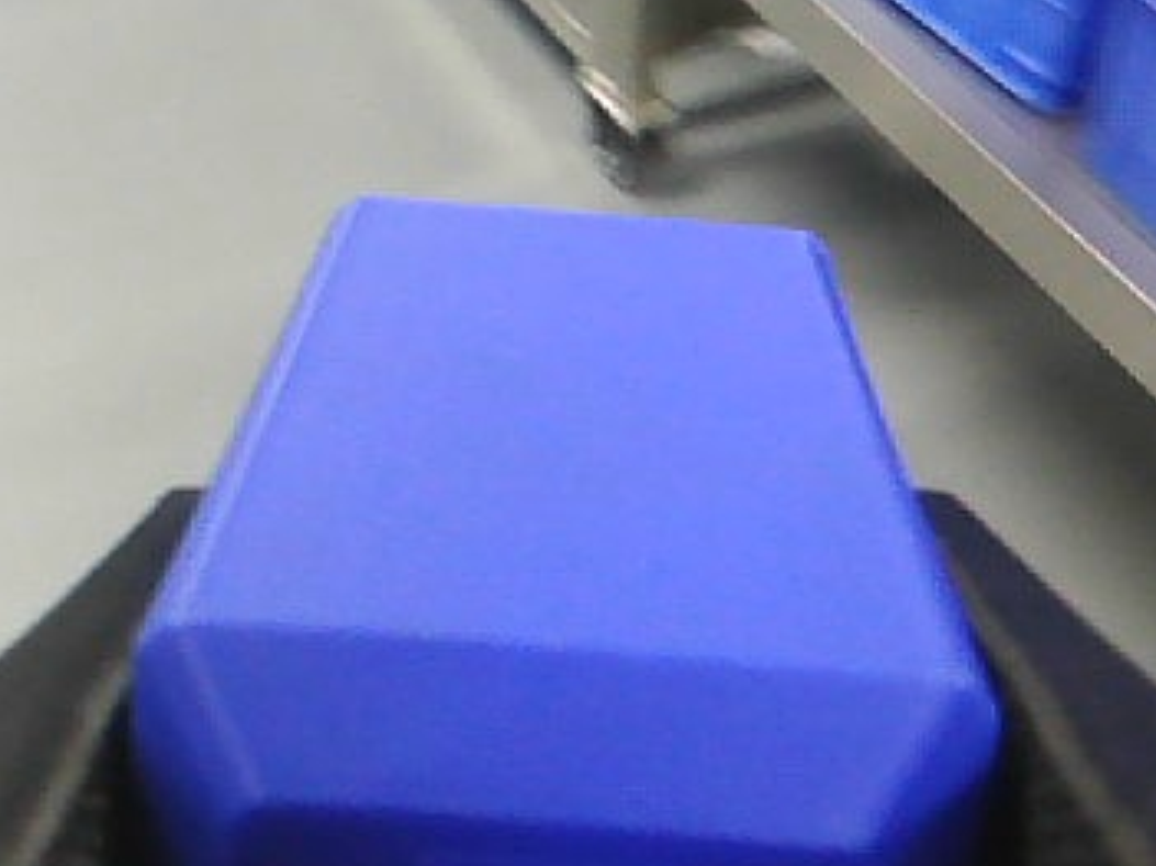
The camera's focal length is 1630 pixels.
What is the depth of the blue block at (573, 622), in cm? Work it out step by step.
Physical size ≈ 4.7 cm
Endpoints: (149, 622), (963, 622)
Size in pixels = 963 − 149 = 814 px
Distance = focal length × physical size ÷ size in pixels = 1630 × 4.7 ÷ 814 = 9.4 cm
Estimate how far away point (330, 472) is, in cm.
10.7
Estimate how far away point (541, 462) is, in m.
0.11
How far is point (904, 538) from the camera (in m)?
0.10
